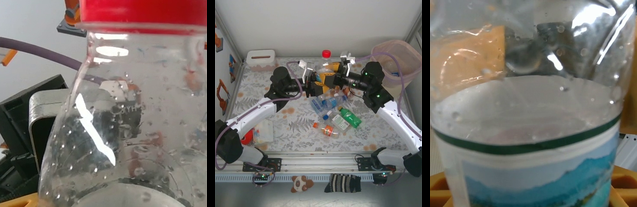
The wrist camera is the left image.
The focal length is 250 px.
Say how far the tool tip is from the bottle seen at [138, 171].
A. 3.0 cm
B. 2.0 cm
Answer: A
